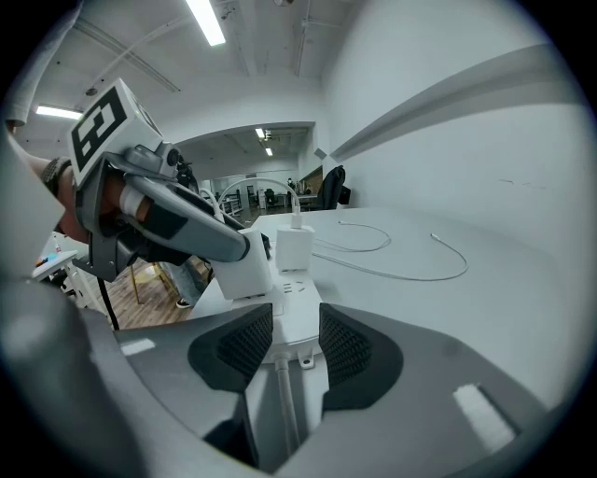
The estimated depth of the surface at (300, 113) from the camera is 2.1 metres.
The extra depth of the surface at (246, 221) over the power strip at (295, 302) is 4.6 metres.
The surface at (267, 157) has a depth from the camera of 4.8 metres.
